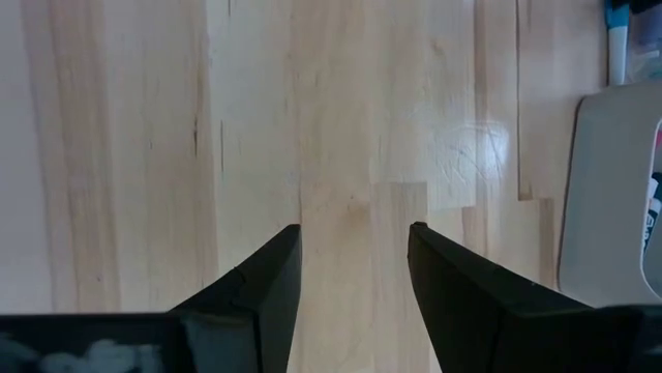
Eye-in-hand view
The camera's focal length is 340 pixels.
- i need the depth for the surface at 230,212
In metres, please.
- 0.17 m
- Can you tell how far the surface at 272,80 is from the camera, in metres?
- 0.18 m
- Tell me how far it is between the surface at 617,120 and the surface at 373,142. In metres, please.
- 0.20 m
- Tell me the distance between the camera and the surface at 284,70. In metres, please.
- 0.18 m
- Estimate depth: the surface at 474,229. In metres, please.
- 0.24 m
